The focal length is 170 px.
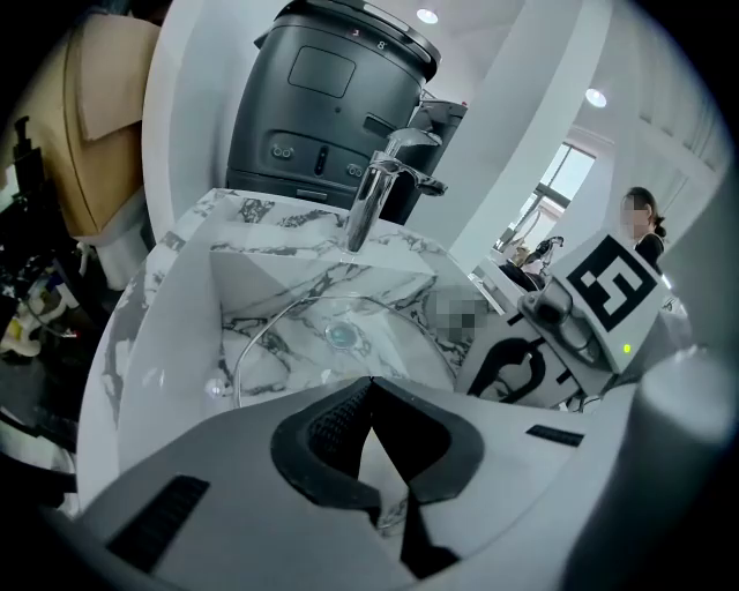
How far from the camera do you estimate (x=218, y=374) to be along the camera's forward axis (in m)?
0.18

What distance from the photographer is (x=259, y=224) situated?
0.766 feet

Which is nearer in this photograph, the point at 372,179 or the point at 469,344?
the point at 372,179

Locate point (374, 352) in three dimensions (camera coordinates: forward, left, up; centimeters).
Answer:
(31.3, -1.3, -11.0)

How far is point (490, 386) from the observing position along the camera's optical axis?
0.444ft

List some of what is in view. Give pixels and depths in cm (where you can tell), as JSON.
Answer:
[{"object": "dark machine", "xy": [322, 92]}, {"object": "sink", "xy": [173, 348]}, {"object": "faucet", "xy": [375, 196], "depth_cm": 21.8}, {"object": "lid", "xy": [340, 335], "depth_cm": 31.2}]

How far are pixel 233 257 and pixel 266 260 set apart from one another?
0.133 feet

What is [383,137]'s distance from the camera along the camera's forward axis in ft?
1.50

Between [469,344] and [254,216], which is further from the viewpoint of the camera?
[469,344]

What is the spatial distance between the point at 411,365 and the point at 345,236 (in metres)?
0.27

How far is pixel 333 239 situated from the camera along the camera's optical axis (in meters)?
0.28

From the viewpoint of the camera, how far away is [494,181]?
0.34 m

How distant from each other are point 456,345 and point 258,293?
14.34 inches

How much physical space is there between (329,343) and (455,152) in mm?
658

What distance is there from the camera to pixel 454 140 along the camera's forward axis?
1.426ft

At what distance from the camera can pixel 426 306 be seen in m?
0.39

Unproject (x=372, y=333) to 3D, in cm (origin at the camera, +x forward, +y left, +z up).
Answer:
(34.5, -1.0, -8.0)

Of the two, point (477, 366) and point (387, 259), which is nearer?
point (477, 366)
